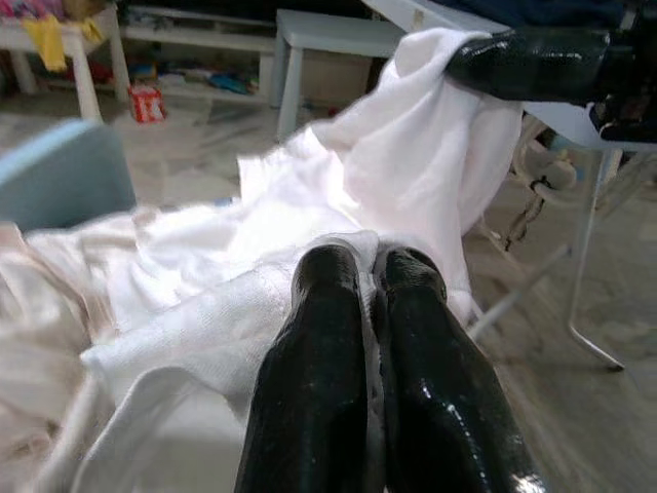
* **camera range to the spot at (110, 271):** 28.4 cm
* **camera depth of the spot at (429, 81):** 20.8 cm
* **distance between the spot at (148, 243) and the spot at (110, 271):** 3.8 cm
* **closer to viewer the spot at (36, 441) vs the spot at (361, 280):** the spot at (361, 280)
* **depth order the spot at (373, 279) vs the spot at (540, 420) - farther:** the spot at (540, 420)
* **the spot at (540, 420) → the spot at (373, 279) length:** 104.5 cm
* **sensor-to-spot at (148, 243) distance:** 31.4 cm
